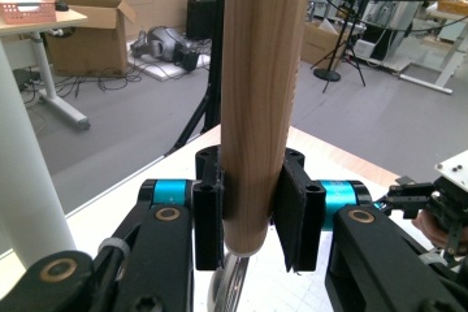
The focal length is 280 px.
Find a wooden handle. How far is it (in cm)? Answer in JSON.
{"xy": [263, 22], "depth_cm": 6.5}
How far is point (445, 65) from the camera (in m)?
2.896
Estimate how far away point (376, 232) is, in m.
0.064
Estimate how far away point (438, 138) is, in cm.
206.7
